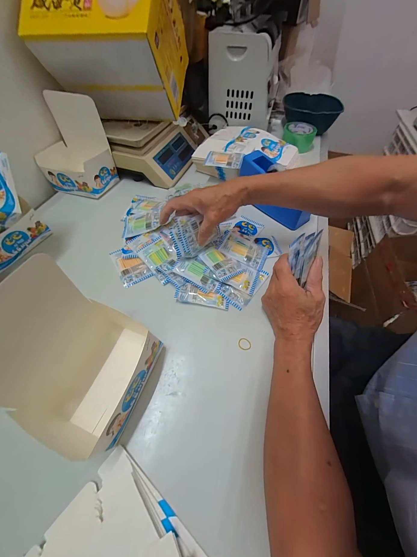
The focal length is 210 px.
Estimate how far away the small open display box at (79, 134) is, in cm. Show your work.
Edges: (78, 94), (78, 195)
True size ≈ 25.7 cm
Size in the image = 195 - 94 = 101 px
Distance from the camera = focal length * true size / size in the image = 210 * 25.7 / 101 = 53.4 cm
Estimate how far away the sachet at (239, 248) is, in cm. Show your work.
Edges: (220, 237), (264, 263)
True size ≈ 10.8 cm
Size in the image = sqrt((264 - 220)^2 + (263 - 237)^2) = 51 px
Distance from the camera = focal length * true size / size in the image = 210 * 10.8 / 51 = 44.5 cm
